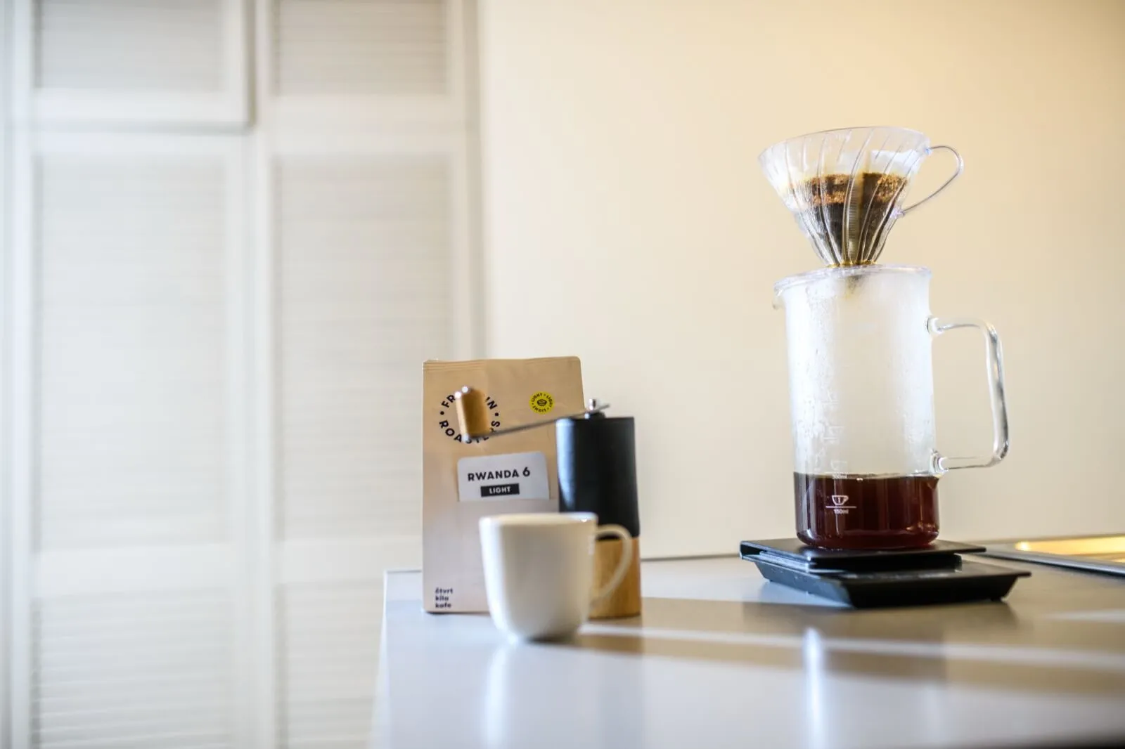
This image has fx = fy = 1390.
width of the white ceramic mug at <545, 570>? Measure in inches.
It measures about 3.2 inches.
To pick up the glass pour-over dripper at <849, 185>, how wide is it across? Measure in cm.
Around 13.3 centimeters, I'd say.
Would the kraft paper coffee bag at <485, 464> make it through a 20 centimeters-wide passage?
Yes
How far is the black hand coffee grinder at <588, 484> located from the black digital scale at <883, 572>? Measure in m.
I'd say 0.219 meters.
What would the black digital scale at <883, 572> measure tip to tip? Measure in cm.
It's 20.1 centimeters long.
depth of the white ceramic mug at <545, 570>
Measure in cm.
About 86.1 centimeters from the camera.
